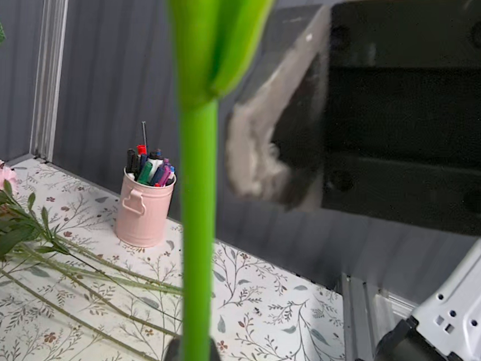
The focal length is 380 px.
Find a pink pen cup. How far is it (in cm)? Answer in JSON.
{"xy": [142, 201], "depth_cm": 63.4}
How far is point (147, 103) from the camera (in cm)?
79.9
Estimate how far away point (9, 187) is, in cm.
59.8
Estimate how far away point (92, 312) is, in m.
0.52
